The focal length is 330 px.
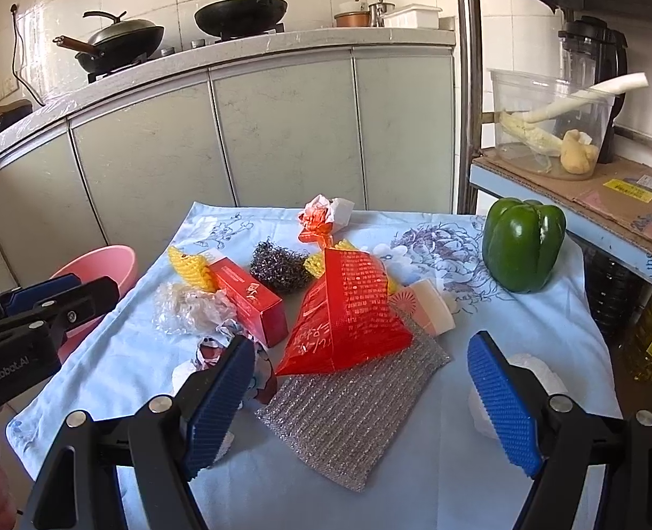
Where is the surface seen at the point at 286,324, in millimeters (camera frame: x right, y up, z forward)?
(-36, -53, 293)

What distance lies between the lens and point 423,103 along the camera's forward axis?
935 mm

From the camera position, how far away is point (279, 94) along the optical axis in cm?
77.1

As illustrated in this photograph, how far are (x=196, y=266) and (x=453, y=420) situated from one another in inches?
10.21

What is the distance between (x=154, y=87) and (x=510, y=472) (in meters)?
0.914

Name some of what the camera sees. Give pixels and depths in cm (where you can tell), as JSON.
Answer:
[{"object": "red plastic bag", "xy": [347, 319], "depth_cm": 19.3}, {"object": "green bell pepper", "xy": [523, 244], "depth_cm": 24.9}, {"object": "silver scouring cloth", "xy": [355, 410], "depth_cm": 20.3}, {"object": "crumpled white tissue", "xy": [551, 382]}]

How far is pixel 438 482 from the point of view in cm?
16.0

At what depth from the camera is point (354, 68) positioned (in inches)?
31.48

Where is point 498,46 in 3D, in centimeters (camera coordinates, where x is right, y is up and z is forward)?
(48.4, 63.7, 70.0)

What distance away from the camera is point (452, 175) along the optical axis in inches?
44.37

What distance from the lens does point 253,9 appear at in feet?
2.459

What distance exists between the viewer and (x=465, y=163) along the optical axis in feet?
1.723

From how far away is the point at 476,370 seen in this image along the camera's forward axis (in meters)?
0.104

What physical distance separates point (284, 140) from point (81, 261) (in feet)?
1.961

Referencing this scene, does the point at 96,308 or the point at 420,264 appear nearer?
the point at 96,308

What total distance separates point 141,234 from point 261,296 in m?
0.710

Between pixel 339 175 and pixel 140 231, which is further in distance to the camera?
pixel 339 175

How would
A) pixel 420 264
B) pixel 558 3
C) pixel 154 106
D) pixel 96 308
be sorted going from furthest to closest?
1. pixel 154 106
2. pixel 558 3
3. pixel 420 264
4. pixel 96 308
